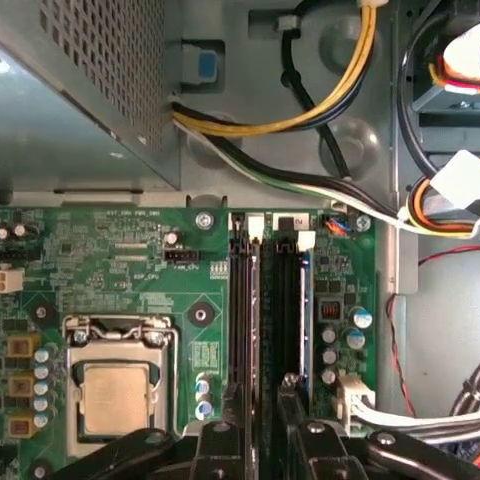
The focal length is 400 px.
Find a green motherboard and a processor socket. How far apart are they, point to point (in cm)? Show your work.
Green motherboard: at (149, 250), depth ≈ 18.6 cm
Processor socket: at (117, 391), depth ≈ 18.0 cm
Gap across the image ≈ 6.6 cm
Depth gap = 18.6 − 18.0 = 0.6 cm
Distance = √(gap across the image² + depth gap²) = √(6.6² + 0.6²) = 6.6 cm
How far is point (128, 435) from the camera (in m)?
0.106
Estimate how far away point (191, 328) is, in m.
0.185
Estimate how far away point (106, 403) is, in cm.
18.0
